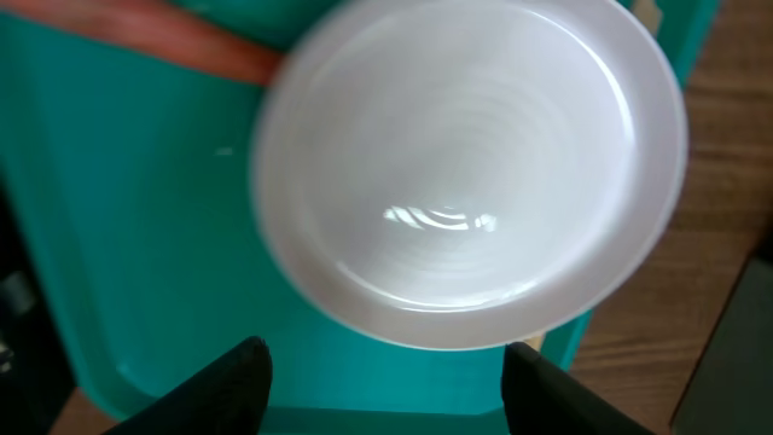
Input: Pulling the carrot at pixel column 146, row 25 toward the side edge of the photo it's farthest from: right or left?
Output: right
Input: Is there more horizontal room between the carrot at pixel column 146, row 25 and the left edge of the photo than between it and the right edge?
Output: no
